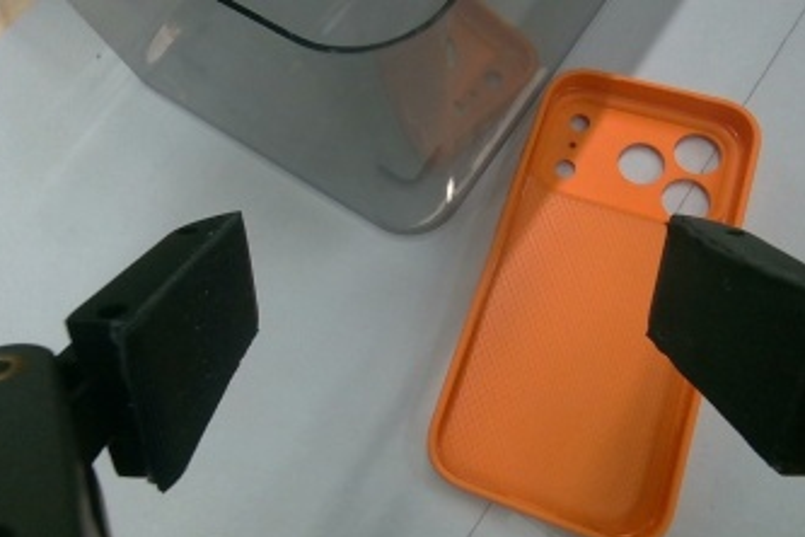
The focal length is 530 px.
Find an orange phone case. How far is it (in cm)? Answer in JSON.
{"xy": [566, 417], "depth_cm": 16.8}
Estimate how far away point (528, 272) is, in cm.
18.4
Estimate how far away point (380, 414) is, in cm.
17.6
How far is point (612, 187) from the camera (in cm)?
18.9
